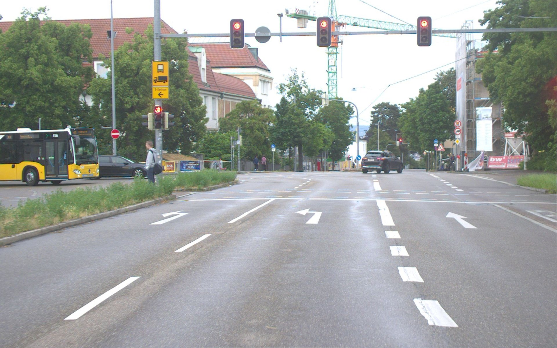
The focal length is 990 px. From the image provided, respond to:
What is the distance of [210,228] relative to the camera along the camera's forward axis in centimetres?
1898

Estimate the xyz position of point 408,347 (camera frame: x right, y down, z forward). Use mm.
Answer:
(1048, 1398, 7892)

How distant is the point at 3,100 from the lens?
7790cm

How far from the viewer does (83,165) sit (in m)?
51.4

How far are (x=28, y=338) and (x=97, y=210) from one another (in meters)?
15.1

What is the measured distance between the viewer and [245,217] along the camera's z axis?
21.9 metres

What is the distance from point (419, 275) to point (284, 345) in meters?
4.84

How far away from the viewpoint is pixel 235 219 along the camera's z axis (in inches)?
842

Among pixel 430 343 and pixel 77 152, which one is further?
pixel 77 152

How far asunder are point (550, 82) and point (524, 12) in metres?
8.04

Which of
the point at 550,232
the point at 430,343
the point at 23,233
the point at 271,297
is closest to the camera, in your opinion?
the point at 430,343

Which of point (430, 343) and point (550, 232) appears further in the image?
point (550, 232)

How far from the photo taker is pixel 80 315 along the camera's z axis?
9048 millimetres

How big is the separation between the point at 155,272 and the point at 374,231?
7.17 m

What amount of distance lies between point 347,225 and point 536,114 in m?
48.9

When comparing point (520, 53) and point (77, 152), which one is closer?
point (77, 152)

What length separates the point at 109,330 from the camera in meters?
8.36

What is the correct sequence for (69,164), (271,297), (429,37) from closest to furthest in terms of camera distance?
(271,297), (429,37), (69,164)

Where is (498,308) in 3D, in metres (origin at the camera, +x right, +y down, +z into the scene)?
(2.18, 1.35, 9.77)

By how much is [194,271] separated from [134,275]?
742mm

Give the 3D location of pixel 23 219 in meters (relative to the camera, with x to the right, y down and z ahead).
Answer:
(-5.21, 1.02, 20.49)

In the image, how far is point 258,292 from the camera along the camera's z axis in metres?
10.6

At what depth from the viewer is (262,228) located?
19100 millimetres
